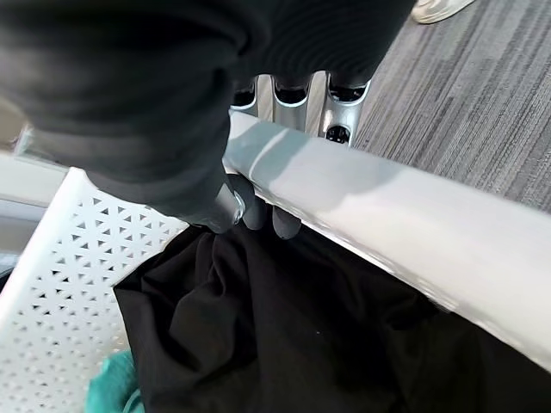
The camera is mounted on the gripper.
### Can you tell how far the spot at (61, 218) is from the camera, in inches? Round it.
6 in.

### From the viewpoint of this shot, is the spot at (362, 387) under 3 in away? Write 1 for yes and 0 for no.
0

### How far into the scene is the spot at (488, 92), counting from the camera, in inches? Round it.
The camera is 26 in from the spot at (488, 92).

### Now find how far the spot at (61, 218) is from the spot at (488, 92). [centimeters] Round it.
They're about 88 cm apart.

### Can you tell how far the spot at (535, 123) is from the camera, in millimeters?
Around 576 mm.

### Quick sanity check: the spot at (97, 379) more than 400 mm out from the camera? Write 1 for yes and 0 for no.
0

